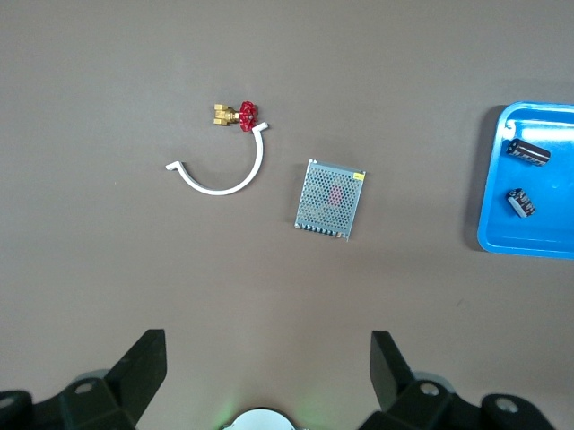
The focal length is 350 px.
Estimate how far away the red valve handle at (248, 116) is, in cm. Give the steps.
Actual span ~ 4.9 cm
Opposite edges: (248, 101), (248, 131)
Span in pixels = 131 - 101 = 30 px
Distance = focal length * actual span / span in pixels = 350 * 4.9 / 30 = 57.2 cm
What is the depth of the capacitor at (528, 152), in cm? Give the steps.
Actual span ~ 7.1 cm
Opposite edges: (508, 144), (548, 160)
Span in pixels = sqrt((548 - 508)**2 + (160 - 144)**2) = 43 px
Distance = focal length * actual span / span in pixels = 350 * 7.1 / 43 = 57.8 cm
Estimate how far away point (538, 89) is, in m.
0.598
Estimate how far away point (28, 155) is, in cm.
65.7
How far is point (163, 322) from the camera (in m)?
0.709
